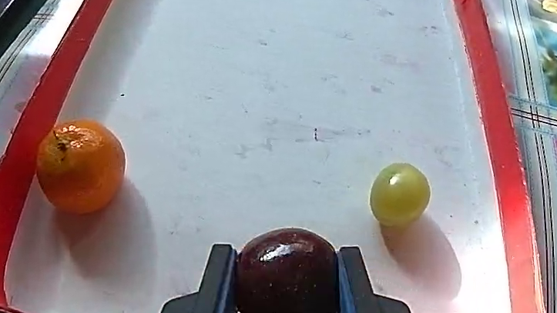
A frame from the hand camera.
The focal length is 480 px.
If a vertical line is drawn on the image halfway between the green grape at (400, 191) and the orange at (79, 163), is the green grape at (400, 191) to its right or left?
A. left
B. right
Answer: B. right
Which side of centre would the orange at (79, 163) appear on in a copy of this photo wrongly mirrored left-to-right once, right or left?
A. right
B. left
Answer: A. right
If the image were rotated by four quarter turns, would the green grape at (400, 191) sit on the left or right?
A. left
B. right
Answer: B. right
